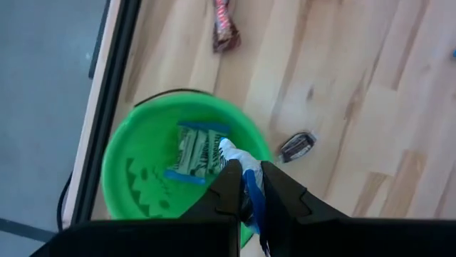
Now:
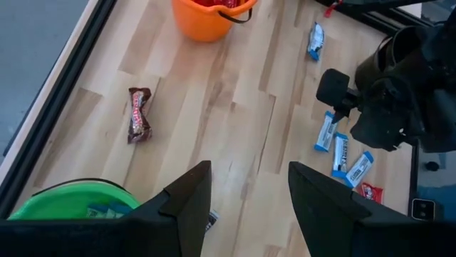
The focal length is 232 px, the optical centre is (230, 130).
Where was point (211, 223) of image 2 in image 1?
[310, 145]
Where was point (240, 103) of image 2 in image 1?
out of view
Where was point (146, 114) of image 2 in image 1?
[232, 14]
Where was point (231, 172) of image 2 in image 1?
[334, 86]
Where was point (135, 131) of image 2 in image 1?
[220, 37]
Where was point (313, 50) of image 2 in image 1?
out of view
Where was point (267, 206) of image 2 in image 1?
[377, 128]
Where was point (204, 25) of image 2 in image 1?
out of view
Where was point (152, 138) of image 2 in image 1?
[240, 45]
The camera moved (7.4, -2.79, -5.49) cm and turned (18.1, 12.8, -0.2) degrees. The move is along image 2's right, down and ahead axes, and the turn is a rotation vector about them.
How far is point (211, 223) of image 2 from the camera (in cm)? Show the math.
Same point in image 1: (310, 145)
Lens distortion: small
With the camera's turn undone = (310, 145) rotated by (-18.1, -12.8, 0.2) degrees = (258, 220)
Parallax in x = 258 - 211 = 47 px
Pixels from centre = 258 - 230 = 28 px
Depth = (focal length * move right - pixels from centre * move ahead) / parallax = (232 * 7.4 - 28 * (-5.49)) / 47 = (1716.8 - (-153.72)) / 47 = 1870.52 / 47 = 39.8 cm
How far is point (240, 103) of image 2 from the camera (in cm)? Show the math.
Same point in image 1: out of view, so can't triangulate
Depth ~ 46.2 cm
